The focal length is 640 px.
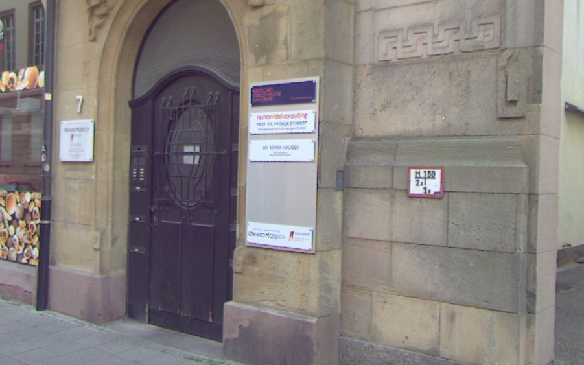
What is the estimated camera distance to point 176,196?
669 centimetres

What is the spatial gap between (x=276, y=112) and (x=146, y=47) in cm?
228

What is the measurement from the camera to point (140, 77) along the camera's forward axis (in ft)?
21.0

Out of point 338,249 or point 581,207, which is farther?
point 581,207

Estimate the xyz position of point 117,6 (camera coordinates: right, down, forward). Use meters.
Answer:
(-1.65, -1.61, 5.88)

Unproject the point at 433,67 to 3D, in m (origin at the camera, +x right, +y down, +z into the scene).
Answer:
(0.95, -0.74, 4.43)

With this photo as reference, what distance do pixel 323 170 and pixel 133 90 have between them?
8.14 feet

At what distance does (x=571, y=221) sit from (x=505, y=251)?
7262 mm

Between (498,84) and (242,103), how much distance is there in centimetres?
185

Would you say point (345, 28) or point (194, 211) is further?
point (194, 211)

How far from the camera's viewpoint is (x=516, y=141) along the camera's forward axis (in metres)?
4.14

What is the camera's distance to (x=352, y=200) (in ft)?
15.5

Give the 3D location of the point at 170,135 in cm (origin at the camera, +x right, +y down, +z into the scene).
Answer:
(-129, -48, 663)

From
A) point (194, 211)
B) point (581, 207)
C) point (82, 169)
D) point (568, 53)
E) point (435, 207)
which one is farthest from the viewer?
point (581, 207)

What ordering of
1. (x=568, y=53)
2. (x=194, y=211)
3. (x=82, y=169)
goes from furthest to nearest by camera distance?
(x=568, y=53), (x=82, y=169), (x=194, y=211)

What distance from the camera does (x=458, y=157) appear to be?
168 inches

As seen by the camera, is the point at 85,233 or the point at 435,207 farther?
the point at 85,233

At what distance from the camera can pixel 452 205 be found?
4261 mm

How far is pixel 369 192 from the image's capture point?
466 centimetres

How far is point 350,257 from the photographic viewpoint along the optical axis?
471 centimetres

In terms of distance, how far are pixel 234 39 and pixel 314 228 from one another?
165cm

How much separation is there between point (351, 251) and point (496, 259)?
102 cm

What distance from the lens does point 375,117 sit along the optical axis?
186 inches
